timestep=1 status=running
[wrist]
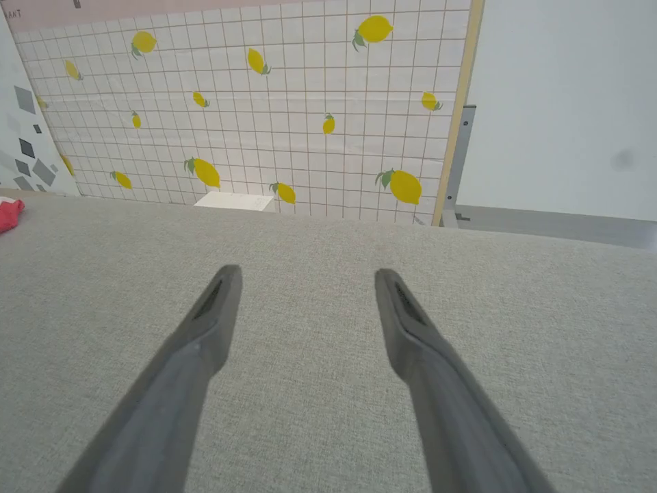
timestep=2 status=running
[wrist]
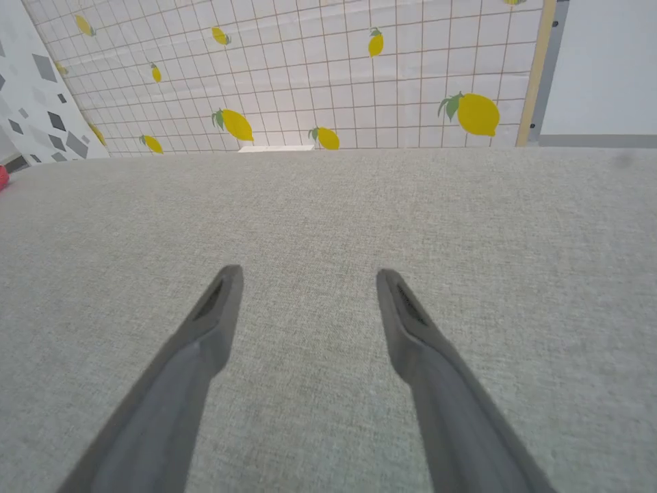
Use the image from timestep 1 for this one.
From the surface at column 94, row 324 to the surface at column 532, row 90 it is 1034 millimetres.
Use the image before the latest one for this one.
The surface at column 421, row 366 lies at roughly 77 millimetres from the camera.
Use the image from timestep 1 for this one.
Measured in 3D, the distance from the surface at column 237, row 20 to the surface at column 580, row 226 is 1083 millimetres.
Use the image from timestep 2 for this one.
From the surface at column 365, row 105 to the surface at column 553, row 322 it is 703 millimetres.
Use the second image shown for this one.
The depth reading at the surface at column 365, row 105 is 761 millimetres.
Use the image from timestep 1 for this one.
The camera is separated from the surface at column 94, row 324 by 269 millimetres.
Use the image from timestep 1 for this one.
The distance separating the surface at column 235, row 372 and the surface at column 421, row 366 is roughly 192 millimetres.
